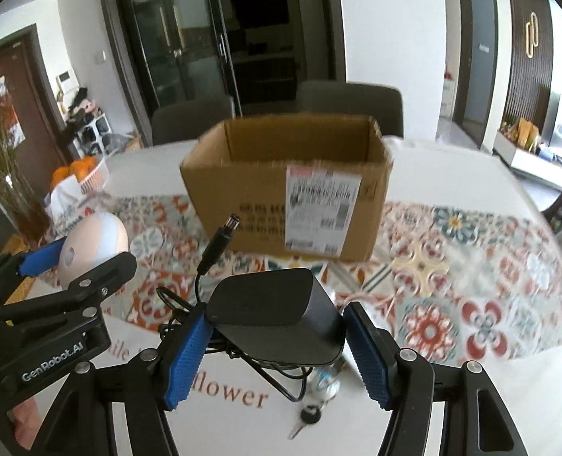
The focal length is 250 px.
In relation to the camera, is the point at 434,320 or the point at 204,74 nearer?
the point at 434,320

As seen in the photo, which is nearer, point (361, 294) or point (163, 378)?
point (163, 378)

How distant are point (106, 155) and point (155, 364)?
223.8 cm

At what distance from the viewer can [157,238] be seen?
1.372 ft

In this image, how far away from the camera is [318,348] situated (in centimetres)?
9.2

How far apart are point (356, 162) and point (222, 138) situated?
0.722 ft

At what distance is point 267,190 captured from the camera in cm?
27.1

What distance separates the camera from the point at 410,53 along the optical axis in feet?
3.24

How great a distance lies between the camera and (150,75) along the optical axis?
1423 mm

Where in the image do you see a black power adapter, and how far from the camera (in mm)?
(280, 311), 90 mm

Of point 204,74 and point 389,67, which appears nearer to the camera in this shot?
point 389,67

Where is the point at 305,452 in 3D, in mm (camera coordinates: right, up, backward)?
(26, -224, -168)

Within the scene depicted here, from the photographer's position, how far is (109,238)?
132mm

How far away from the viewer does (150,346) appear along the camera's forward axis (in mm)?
268

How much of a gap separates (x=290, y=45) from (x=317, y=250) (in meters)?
3.39

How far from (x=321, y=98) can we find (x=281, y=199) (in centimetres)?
65.3

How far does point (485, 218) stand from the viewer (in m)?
0.36

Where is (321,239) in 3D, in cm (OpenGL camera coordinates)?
(5.1, -1.5, -30.9)
